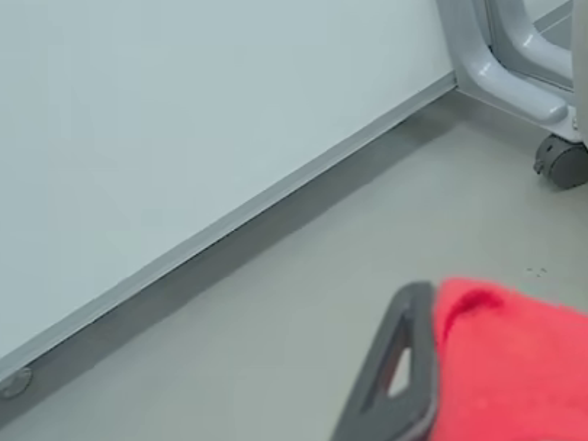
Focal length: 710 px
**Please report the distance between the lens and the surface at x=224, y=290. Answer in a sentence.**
The photo places the surface at x=224, y=290 at a depth of 78.3 cm.

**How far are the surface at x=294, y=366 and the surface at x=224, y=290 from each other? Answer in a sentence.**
Going straight from the surface at x=294, y=366 to the surface at x=224, y=290 covers 14.9 cm.

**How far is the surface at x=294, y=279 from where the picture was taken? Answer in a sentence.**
The distance from the camera to the surface at x=294, y=279 is 75.8 cm.

